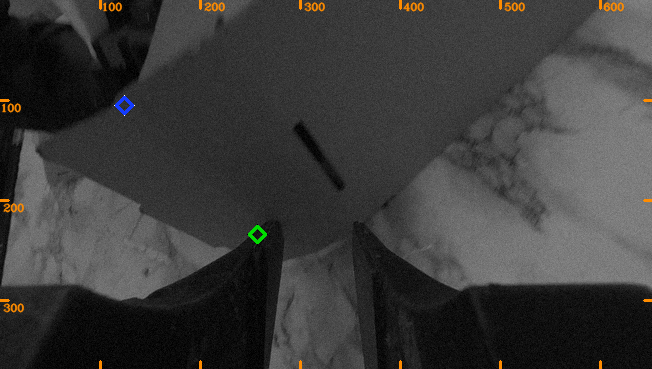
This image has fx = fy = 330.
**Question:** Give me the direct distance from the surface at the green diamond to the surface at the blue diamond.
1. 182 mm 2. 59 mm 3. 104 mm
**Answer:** 2

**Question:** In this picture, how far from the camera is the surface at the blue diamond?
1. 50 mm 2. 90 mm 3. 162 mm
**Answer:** 2

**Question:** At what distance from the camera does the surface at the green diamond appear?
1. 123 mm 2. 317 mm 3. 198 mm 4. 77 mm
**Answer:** 1

